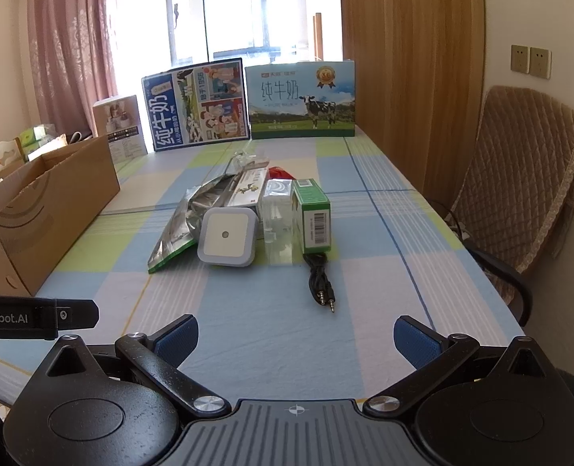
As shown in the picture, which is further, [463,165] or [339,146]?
[463,165]

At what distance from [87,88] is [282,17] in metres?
2.217

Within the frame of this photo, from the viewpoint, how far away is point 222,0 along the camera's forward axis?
2457mm

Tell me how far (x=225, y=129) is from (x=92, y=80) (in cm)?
132.3

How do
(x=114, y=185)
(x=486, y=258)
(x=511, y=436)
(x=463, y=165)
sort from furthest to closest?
(x=463, y=165)
(x=114, y=185)
(x=486, y=258)
(x=511, y=436)

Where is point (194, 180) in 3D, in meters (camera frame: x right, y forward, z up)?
(-0.183, 0.571, 0.106)

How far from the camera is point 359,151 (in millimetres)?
644

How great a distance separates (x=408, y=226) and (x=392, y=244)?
2.12 inches

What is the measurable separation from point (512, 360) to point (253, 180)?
38.9 cm

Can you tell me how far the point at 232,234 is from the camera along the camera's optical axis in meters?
0.323

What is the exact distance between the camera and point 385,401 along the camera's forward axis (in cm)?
5.5

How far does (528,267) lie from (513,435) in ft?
2.523

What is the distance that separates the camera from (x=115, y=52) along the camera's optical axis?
4.259ft

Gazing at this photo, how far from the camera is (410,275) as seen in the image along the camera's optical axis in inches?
11.88

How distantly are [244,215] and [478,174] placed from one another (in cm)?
81.2

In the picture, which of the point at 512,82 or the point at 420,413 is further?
the point at 512,82

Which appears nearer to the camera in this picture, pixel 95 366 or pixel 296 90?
pixel 95 366

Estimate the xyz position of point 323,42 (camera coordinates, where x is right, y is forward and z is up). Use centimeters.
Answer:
(13.5, 99.5, 75.2)

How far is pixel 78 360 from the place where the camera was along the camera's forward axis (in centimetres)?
6.5

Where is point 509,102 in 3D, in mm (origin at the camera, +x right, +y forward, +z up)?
(620, 608, 379)

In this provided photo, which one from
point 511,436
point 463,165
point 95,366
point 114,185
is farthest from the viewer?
point 463,165

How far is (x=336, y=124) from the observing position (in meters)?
0.720

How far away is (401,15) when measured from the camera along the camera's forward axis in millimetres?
658
